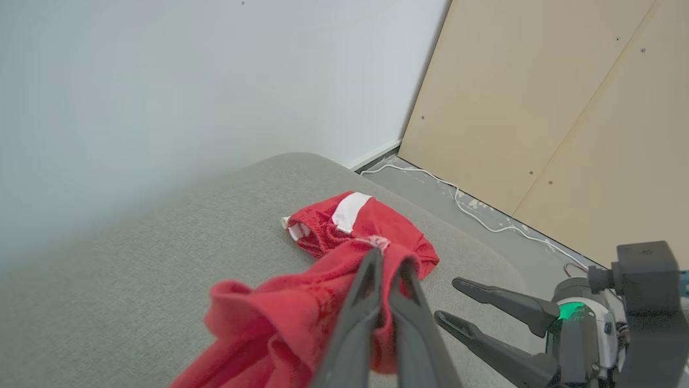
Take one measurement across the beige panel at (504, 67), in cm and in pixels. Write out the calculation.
True size: about 56.3 cm
Edges: (440, 33), (583, 109)
Size in the image = sqrt((583 - 440)^2 + (109 - 33)^2) = 162 px
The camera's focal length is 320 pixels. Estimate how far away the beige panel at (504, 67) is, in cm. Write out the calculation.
Depth = focal length * true size / size in the image = 320 * 56.3 / 162 = 111.2 cm
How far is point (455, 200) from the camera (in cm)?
134.2
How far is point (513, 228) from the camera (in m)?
1.290
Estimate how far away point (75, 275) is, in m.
0.282
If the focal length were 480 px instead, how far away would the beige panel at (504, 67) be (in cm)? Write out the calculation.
Depth = focal length * true size / size in the image = 480 * 56.3 / 162 = 166.8 cm
